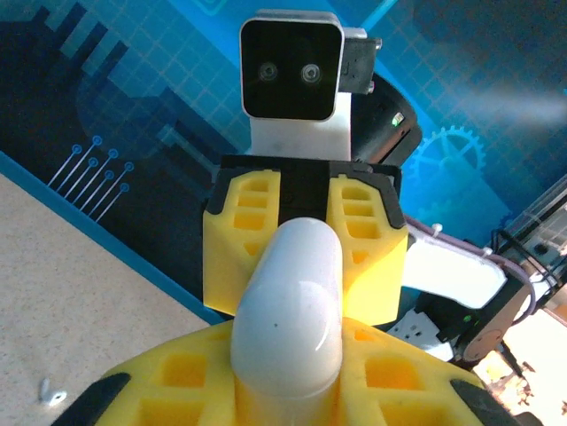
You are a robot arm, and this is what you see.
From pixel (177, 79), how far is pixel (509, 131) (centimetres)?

The 3D distance between pixel (177, 79) and pixel (509, 131) comes to 64 centimetres.

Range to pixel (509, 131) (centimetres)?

Pixel (509, 131) is at a depth of 67 centimetres.

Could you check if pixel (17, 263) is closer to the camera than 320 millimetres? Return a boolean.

false

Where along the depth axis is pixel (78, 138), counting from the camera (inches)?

Seen from the camera, pixel (78, 138) lies at a depth of 25 inches.

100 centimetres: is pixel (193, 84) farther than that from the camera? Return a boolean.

false

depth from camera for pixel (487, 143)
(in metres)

From the lens, pixel (487, 143) is about 0.67 metres away.

